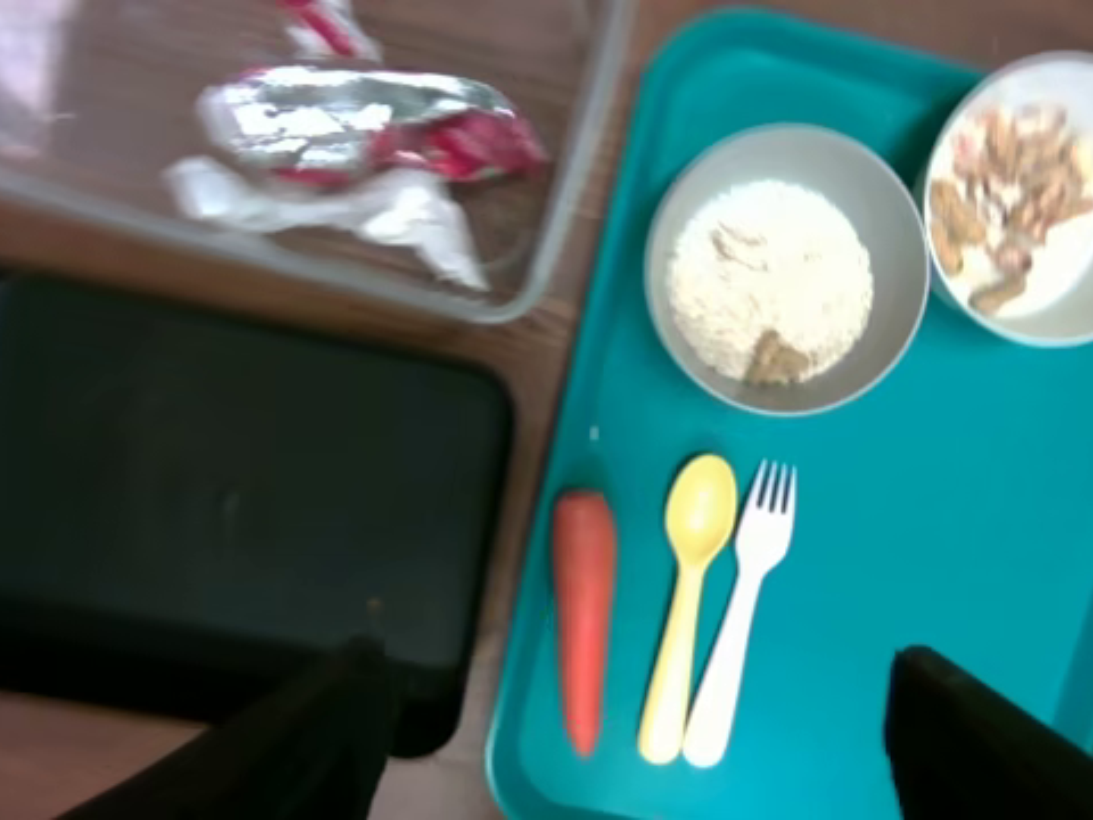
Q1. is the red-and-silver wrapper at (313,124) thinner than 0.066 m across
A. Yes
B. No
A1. A

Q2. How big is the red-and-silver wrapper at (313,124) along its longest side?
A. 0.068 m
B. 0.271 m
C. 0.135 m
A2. C

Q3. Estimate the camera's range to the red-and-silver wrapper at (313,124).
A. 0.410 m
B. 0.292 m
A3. B

